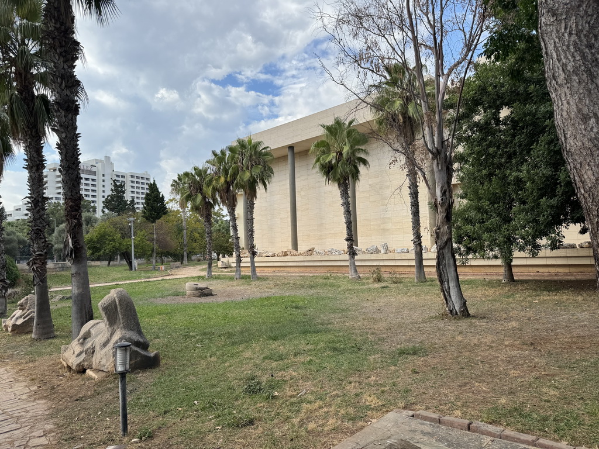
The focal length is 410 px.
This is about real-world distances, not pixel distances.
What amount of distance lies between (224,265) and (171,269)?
21.9 ft

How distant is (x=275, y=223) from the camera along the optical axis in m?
46.3

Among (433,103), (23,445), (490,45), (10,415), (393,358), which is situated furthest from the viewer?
(433,103)

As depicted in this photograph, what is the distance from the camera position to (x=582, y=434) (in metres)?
3.62

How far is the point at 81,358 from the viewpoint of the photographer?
23.1ft

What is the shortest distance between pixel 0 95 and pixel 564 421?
13511mm

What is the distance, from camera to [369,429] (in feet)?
13.0

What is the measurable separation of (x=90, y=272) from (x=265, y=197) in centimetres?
2019

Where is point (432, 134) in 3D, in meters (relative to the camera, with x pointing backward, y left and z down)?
(-10.47, -3.40, -2.30)

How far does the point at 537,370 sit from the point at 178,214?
57493 mm

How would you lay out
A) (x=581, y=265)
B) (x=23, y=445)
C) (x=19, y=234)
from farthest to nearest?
(x=19, y=234) → (x=581, y=265) → (x=23, y=445)

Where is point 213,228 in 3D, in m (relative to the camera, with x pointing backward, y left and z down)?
(-72.94, 15.37, 0.68)

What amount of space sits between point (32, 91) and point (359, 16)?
8.76 meters

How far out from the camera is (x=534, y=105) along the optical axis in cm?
1321

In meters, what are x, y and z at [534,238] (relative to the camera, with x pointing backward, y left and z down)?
(-13.09, -7.53, 0.46)

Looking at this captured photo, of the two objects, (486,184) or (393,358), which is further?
(486,184)

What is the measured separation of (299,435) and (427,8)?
387 inches

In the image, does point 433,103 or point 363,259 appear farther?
point 363,259

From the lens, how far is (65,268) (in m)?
48.2

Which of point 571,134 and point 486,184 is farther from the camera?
point 486,184

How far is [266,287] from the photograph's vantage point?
2191 cm

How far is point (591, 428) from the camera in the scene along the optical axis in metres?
3.73

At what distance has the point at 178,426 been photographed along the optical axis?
455cm
